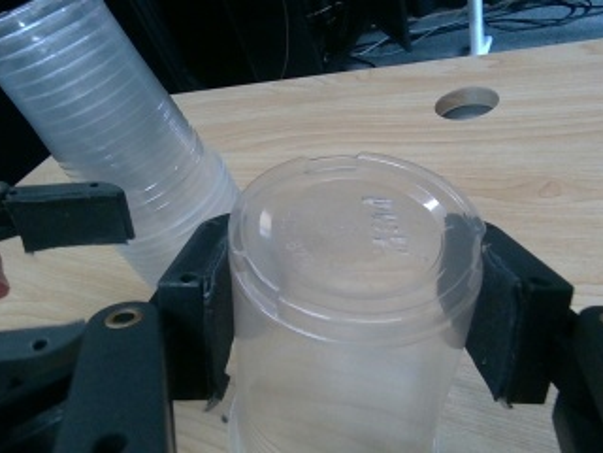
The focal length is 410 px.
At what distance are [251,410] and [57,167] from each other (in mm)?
559

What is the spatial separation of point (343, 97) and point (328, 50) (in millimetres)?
1530

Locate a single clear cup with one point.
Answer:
[357, 274]

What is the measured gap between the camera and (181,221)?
0.612 feet

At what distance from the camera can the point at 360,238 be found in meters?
0.088

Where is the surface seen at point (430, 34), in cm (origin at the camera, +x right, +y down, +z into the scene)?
(59.1, -87.5, 186.1)

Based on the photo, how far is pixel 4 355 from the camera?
0.256ft

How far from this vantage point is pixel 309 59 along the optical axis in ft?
5.194

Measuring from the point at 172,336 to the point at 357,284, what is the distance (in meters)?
0.036

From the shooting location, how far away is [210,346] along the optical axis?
76mm

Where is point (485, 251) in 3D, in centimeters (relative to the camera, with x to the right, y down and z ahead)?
(3.9, 0.5, 8.6)

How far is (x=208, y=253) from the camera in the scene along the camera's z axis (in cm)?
8.3

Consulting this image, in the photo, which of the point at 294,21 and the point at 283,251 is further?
the point at 294,21

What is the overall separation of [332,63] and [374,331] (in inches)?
72.30

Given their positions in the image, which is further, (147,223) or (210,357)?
(147,223)

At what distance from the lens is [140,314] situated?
7.1cm

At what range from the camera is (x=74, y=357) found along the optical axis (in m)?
0.080
